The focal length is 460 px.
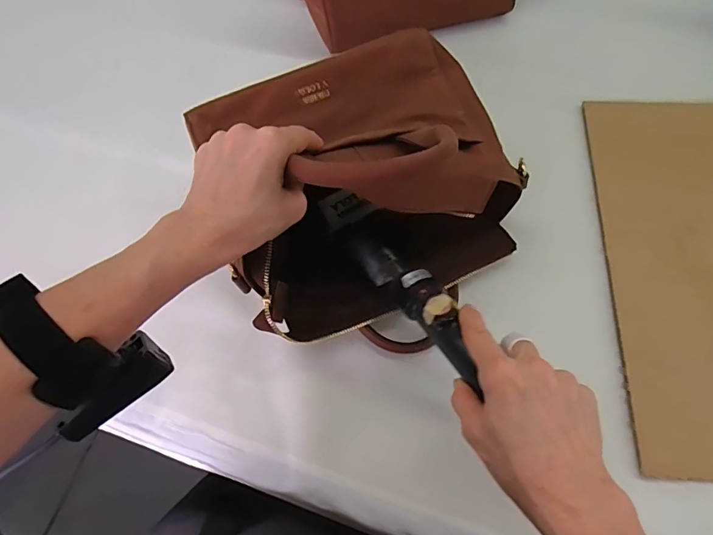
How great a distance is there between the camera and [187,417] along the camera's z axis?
0.410 metres

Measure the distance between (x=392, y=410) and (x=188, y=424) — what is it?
181 mm

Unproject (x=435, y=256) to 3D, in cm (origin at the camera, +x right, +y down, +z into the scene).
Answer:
(7.8, -1.1, 44.8)

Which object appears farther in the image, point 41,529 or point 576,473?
point 41,529

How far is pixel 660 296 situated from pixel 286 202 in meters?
0.380

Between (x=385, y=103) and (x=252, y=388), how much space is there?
288 millimetres

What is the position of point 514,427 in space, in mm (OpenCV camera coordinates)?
(86, 87, 248)

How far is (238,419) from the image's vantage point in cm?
39.8

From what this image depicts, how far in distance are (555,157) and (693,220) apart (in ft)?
0.493

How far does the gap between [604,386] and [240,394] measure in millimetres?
319

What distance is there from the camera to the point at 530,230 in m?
0.450

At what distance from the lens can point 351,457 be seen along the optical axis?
1.292 ft

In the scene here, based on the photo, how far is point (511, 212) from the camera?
46.1cm

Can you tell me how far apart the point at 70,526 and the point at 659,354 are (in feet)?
4.358

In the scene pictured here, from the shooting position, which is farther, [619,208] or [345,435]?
[619,208]

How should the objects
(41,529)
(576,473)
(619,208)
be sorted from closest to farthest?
(576,473) < (619,208) < (41,529)

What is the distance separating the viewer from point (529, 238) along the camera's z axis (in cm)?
44.7

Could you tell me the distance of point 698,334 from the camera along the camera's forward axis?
428 mm

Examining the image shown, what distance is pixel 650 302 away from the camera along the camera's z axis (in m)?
0.448

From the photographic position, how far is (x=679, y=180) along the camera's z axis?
19.02 inches

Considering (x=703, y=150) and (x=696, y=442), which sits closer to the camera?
(x=696, y=442)

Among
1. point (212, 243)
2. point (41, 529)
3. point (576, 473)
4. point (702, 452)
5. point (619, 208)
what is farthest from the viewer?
point (41, 529)

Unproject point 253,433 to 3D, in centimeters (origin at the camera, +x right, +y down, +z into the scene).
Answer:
(-8.9, 14.3, 39.3)
